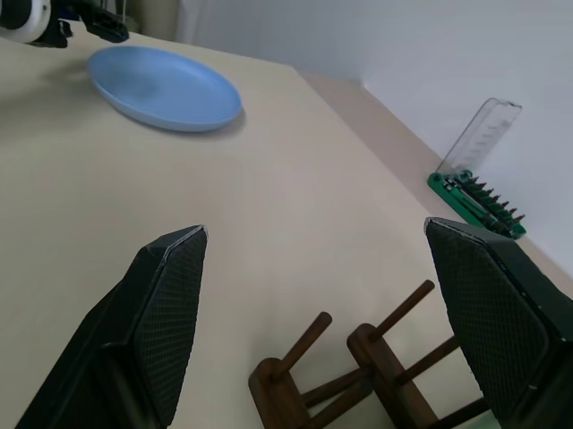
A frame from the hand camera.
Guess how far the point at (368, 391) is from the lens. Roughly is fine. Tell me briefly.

160 mm from the camera.

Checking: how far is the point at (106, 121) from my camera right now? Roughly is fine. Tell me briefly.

Its depth is about 375 mm.

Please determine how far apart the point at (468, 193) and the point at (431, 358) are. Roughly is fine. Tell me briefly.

Around 413 mm.

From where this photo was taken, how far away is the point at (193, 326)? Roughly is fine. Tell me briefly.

It's about 88 mm away.

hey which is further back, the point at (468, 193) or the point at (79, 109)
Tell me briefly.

The point at (468, 193) sits farther back.

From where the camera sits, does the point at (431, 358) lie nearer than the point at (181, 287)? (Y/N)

N

